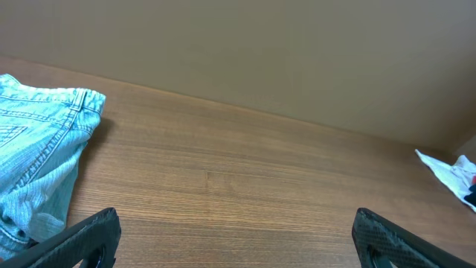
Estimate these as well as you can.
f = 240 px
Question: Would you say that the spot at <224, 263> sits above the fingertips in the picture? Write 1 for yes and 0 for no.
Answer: 0

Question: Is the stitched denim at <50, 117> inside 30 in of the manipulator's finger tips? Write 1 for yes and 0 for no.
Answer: 1

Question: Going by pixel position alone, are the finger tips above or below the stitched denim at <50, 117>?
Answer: below

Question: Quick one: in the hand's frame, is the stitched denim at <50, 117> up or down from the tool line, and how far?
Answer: down 1.8 in

